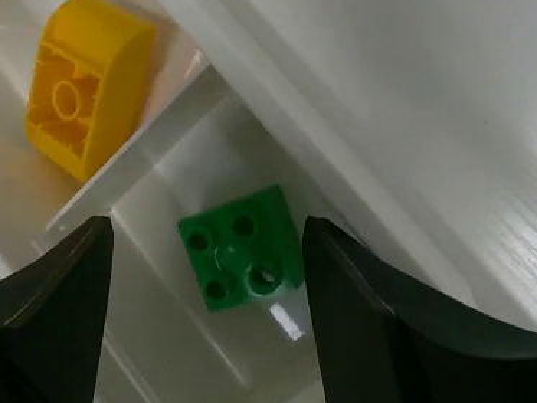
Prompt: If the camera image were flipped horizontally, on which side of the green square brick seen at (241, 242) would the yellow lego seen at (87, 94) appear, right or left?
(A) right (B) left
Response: (A) right

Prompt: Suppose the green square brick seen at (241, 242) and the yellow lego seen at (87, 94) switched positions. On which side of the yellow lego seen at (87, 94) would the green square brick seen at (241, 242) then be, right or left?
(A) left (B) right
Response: (A) left

